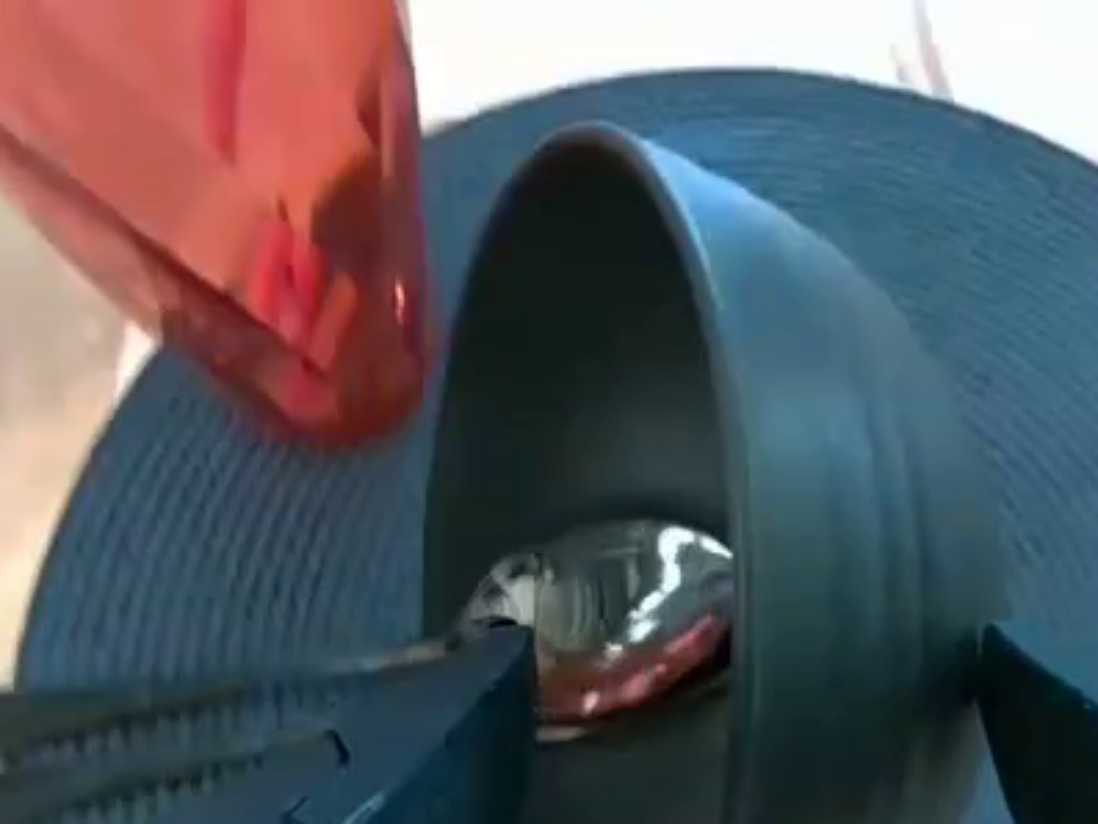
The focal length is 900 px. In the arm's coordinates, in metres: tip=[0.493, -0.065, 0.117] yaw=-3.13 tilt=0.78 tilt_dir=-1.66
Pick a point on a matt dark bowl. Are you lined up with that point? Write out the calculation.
Matt dark bowl: at (784, 593)
Going straight down, the gripper lands at: (735, 661)
Error right in the image ≈ 0.000 m
Error up in the image ≈ 0.000 m
Image right, in the arm's axes = (cos(yaw), sin(yaw)) = (cos(-3.13), sin(-3.13)) = (-1.000, -0.012)
Image up, in the arm's axes = (-sin(yaw), cos(yaw)) = (0.012, -1.000)
Move = error right × image right + error up × image up = 0.000 × (-1.000, -0.012) + 0.000 × (0.012, -1.000) = (0.000, 0.000) m
Target = tip + move = (0.493, -0.065) + (0.000, 0.000) = (0.493, -0.065) m
Length of the move = √(0.000² + 0.000²) = 0.000 m
Lined up (within 0.02 m)? 0.000 < 0.02, so yes
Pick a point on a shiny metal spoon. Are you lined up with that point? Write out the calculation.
Shiny metal spoon: at (604, 606)
Going straight down, the gripper lands at: (735, 661)
Error right in the image ≈ -0.015 m
Error up in the image ≈ 0.015 m
Image right, in the arm's axes = (cos(yaw), sin(yaw)) = (cos(-3.13), sin(-3.13)) = (-1.000, -0.012)
Image up, in the arm's axes = (-sin(yaw), cos(yaw)) = (0.012, -1.000)
Move = error right × image right + error up × image up = -0.015 × (-1.000, -0.012) + 0.015 × (0.012, -1.000) = (0.015, -0.015) m
Target = tip + move = (0.493, -0.065) + (0.015, -0.015) = (0.508, -0.080) m
Length of the move = √(0.015² + (-0.015)²) = 0.021 m
Lined up (within 0.02 m)? 0.021 ≥ 0.02, so no
